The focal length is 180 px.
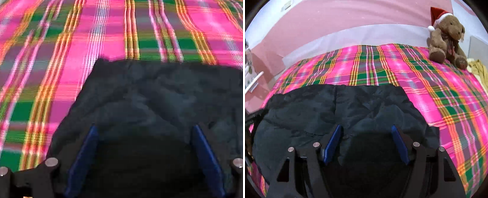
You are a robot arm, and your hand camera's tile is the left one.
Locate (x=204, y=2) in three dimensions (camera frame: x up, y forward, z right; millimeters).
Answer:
(268, 419, 230)

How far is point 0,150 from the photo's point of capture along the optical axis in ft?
0.610

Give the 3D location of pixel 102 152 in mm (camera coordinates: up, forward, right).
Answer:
(-38, 123, -14)

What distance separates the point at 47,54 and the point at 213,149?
29.9 centimetres

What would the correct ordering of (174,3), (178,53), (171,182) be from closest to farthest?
(171,182) < (178,53) < (174,3)

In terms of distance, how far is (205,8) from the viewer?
0.404 m

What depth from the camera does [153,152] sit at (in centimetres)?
11.9

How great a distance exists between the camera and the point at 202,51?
298 mm

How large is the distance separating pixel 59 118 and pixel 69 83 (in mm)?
60

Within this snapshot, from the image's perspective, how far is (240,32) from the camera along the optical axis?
1.124 feet

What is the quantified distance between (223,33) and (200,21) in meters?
0.064

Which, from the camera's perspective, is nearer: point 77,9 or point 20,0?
point 77,9

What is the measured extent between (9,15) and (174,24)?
1.435 ft

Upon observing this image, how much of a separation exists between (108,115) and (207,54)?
0.245 m

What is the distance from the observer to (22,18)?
0.381m

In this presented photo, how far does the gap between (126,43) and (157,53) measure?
60 millimetres

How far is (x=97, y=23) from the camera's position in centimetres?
35.7

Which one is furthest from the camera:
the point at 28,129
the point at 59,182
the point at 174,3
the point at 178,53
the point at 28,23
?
the point at 174,3

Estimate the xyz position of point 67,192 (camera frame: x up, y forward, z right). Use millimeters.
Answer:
(-38, 66, -23)

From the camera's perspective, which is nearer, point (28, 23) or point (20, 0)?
point (28, 23)

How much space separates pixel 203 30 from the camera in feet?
1.114

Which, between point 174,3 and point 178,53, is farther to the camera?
point 174,3

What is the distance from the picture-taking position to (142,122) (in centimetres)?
13.4
